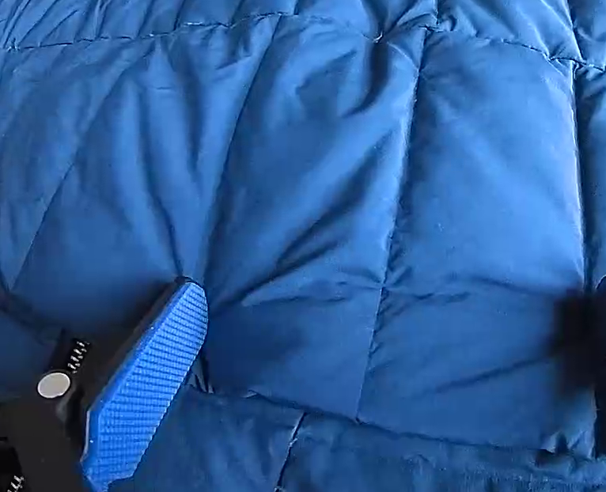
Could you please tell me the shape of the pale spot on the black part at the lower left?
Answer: It is a rounded oval.
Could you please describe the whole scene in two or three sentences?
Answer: Blue quilted, padded fabric with stitched seams and soft wrinkles fills most of the view. At the lower left is a black gripper finger with a ridged blue pad, and a blurry dark shape sits at the right edge.
Give the depth of the surface at (7,5) relative to the camera.
Answer: Approx. 19 centimetres
Where along the depth axis is the surface at (23,89), counting from the camera?
Answer: Approx. 17 centimetres
Looking at this photo, what's the depth of the blue quilted jacket seen at (369,118)?
Answer: Approx. 12 centimetres
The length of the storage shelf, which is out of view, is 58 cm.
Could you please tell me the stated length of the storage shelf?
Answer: The stated length of the storage shelf is 58 cm.
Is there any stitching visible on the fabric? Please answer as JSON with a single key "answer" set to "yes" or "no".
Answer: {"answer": "yes"}
